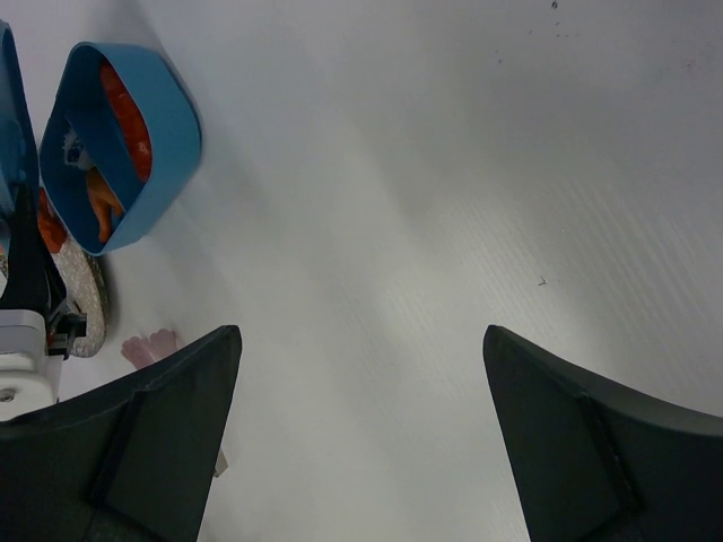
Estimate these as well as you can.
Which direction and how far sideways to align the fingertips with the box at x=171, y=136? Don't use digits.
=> Thirteen centimetres to the left.
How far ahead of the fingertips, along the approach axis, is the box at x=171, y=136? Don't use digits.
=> Eighteen centimetres.
